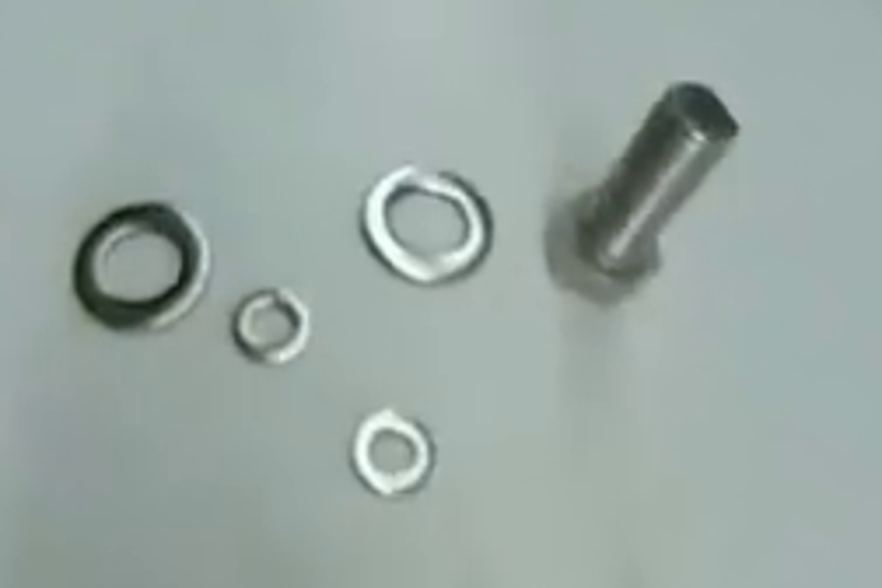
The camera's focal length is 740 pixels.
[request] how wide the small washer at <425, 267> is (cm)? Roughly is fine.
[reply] About 3 cm.
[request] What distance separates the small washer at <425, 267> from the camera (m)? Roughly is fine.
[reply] About 0.19 m.
